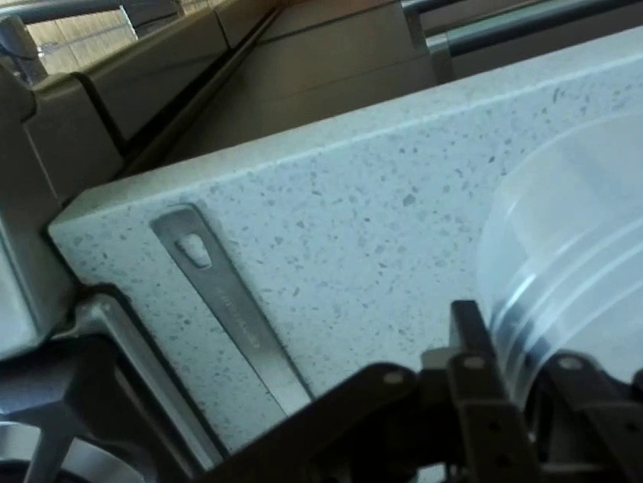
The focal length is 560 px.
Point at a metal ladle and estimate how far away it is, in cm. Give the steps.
Position in the image: (234, 313)
Opposite edges: (217, 320), (253, 296)
Span in the image = √((253 − 217)² + (320 − 296)²) = 43 px
True span ≈ 2.0 cm
Depth = focal length × true span / span in the image = 560 × 2.0 / 43 = 26.0 cm
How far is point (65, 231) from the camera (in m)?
0.228
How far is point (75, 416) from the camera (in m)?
0.224
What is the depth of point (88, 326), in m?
0.236
